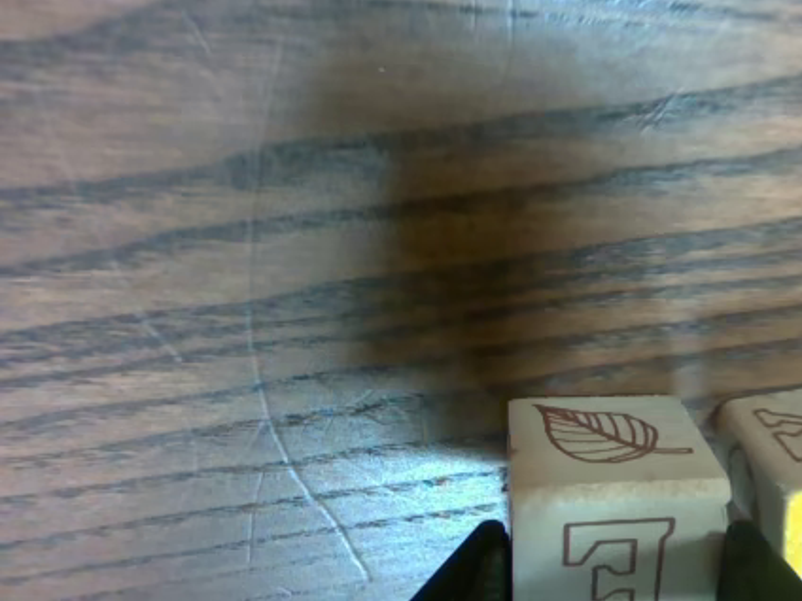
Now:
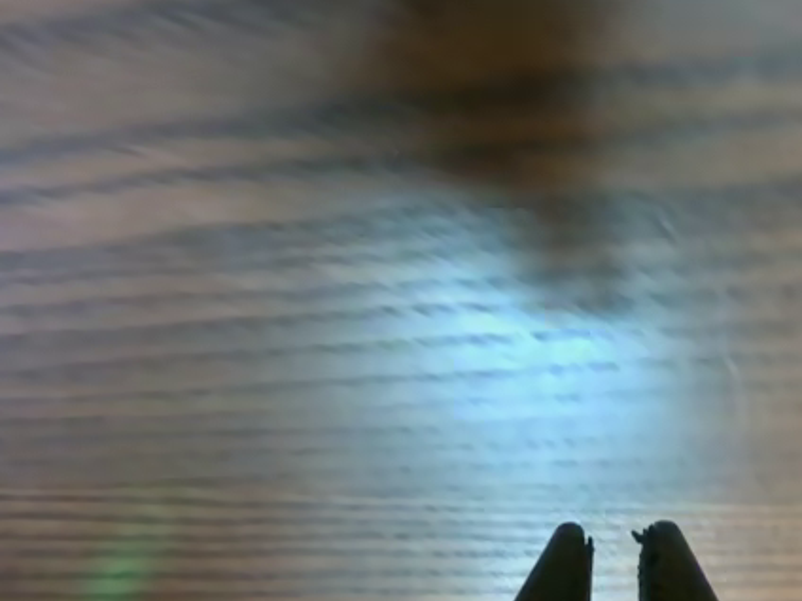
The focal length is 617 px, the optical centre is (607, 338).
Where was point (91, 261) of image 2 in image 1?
out of view
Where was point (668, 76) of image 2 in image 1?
[120, 191]
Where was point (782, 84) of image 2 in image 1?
[257, 189]
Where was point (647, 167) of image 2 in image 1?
[133, 289]
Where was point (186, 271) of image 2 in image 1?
out of view
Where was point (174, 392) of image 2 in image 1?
out of view
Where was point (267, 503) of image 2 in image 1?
out of view
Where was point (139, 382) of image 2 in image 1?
out of view
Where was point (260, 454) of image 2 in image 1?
out of view
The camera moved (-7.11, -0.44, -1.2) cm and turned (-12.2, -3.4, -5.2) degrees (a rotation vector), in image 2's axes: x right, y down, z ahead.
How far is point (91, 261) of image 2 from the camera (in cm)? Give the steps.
Same point in image 1: out of view, so can't triangulate
Depth ≈ 10.5 cm
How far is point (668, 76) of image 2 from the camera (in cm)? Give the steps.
Same point in image 1: (120, 191)
Lens distortion: small
Without the rotation = (120, 191) rotated by (12.2, 3.4, 5.2) degrees = (161, 8)
Parallax in x = 161 − 668 = -507 px
Pixels from centre = 161 − 607 = -446 px
Depth = (focal length × move right − pixels from centre × move ahead) ÷ parallax = (617 × (-7.11) − (-446) × (-1.2)) ÷ (-507) = (-4386.87 − 535.2) ÷ (-507) = -4922.07 ÷ (-507) = 9.7 cm
